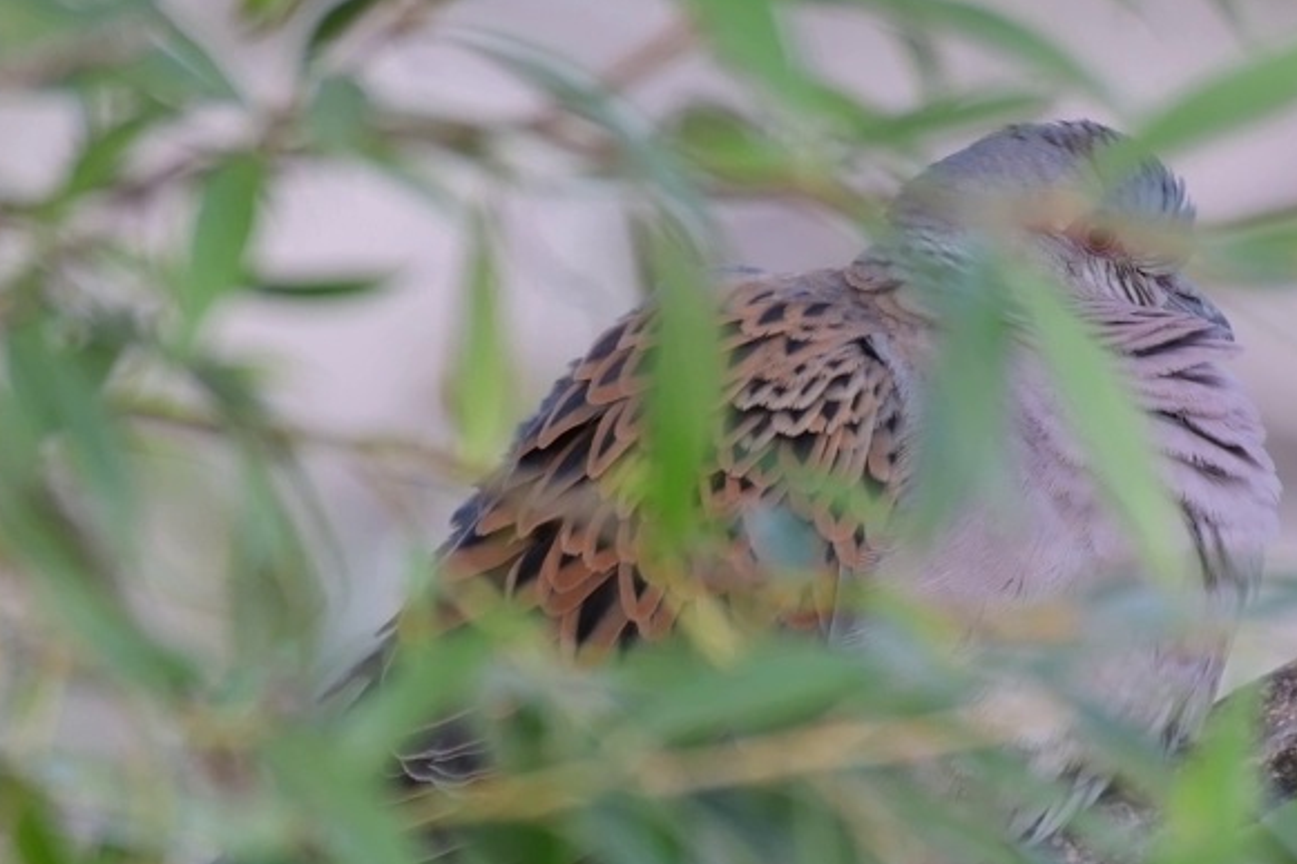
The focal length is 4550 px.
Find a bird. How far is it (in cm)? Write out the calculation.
Pixel: (865, 454)
Edges: (351, 677), (1235, 351)
Size in the image = √((1235 - 351)² + (677 - 351)²) = 942 px
Actual size ≈ 14.0 cm
Distance from the camera = focal length · actual size / size in the image = 4550 · 14.0 / 942 = 67.6 cm
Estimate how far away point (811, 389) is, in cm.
68.5
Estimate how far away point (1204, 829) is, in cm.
53.6
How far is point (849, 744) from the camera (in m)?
0.578
